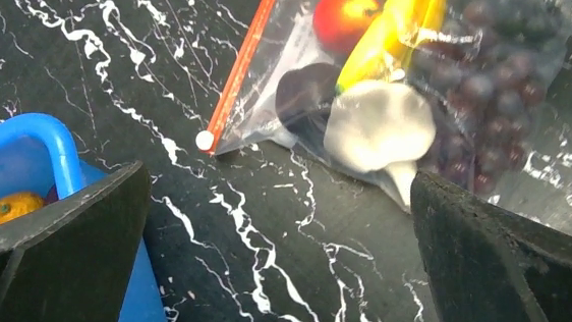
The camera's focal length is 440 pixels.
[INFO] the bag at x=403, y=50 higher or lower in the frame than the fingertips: higher
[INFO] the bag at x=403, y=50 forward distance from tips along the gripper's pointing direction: 6.5 in
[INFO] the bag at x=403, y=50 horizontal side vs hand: right
